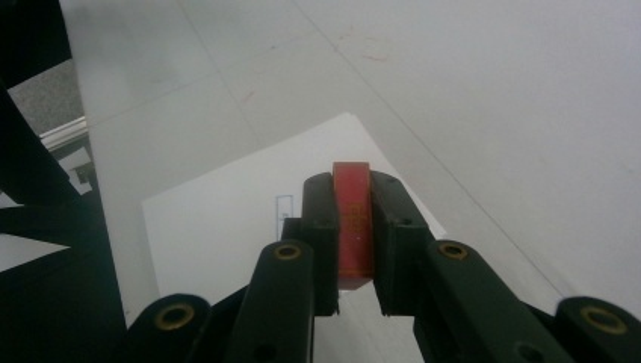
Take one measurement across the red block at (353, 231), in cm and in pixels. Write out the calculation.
Actual size ≈ 4.0 cm
Edges: (350, 163), (357, 287)
Size in the image = sqrt((357 - 350)^2 + (287 - 163)^2) = 124 px
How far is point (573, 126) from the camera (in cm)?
20.9
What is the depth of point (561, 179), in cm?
19.1
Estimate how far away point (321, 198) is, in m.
0.092
